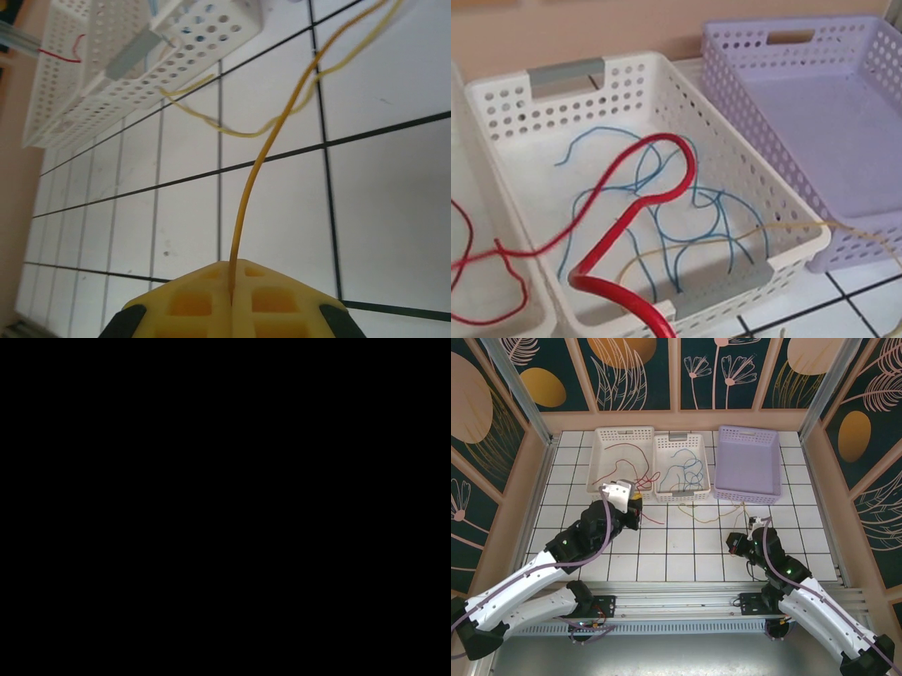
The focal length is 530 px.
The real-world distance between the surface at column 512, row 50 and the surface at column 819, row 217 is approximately 0.40 m.
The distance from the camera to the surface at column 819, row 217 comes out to 0.44 m.
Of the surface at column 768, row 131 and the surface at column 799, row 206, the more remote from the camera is the surface at column 768, row 131.
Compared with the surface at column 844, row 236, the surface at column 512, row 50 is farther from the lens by 0.19 m.
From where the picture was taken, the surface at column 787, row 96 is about 0.68 m away.
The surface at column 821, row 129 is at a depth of 0.64 m.
